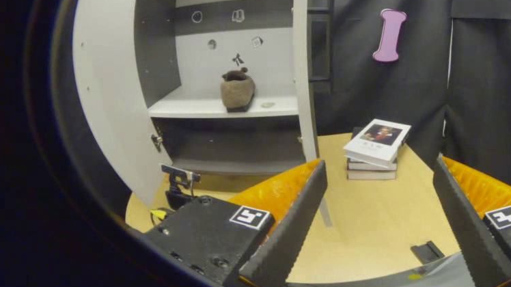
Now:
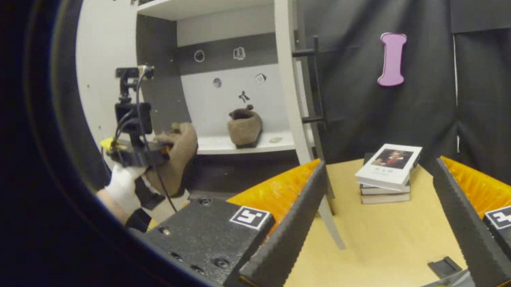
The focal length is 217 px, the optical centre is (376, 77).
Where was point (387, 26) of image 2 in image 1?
[388, 3]
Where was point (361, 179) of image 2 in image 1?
[348, 152]
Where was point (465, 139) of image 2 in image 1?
[452, 123]
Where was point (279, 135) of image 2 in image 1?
[272, 100]
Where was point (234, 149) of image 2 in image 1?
[225, 113]
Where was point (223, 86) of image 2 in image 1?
[218, 48]
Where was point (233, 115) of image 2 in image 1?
[226, 76]
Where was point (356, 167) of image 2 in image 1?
[345, 140]
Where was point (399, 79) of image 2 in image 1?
[394, 56]
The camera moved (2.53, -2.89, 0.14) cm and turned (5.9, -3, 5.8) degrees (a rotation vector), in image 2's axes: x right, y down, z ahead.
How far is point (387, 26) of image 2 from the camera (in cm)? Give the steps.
Match in image 1: (388, 3)
Lens distortion: too large to triangulate
Estimated depth ≈ 108.2 cm
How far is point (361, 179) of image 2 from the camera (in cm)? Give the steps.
Match in image 1: (348, 152)
Lens distortion: too large to triangulate
Estimated depth ≈ 69.1 cm
